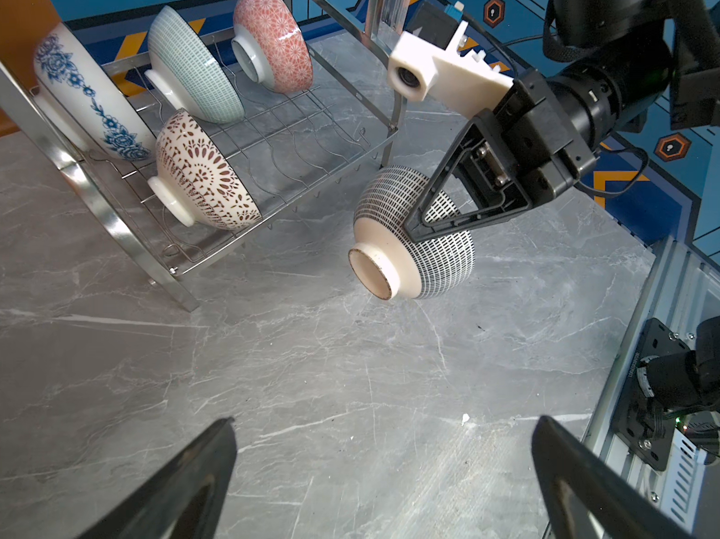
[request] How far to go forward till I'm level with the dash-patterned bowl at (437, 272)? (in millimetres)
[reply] Approx. 136 millimetres
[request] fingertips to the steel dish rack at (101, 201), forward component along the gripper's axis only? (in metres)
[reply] Approx. 0.145 metres
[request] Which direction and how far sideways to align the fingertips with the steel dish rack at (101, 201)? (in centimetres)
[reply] 19.8 centimetres to the left
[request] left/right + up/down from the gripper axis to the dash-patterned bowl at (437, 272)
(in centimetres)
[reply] 3.7 centimetres to the right / 2.1 centimetres down
